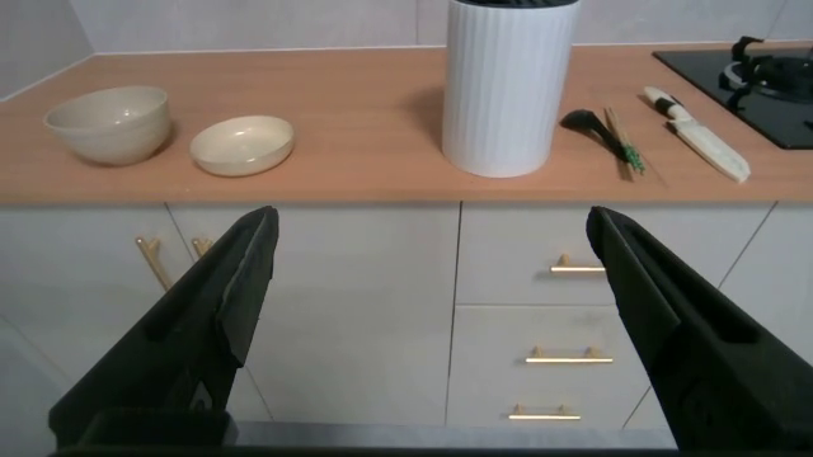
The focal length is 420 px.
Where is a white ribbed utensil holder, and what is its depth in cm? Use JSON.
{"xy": [510, 42], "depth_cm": 39.5}
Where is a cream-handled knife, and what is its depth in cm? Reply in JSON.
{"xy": [699, 137], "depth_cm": 53.9}
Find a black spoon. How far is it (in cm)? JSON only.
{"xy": [579, 121], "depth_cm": 57.5}
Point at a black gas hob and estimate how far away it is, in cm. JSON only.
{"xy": [757, 81], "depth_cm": 68.0}
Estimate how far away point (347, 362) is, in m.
0.747
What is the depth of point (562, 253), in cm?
55.3
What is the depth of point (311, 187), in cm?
47.4
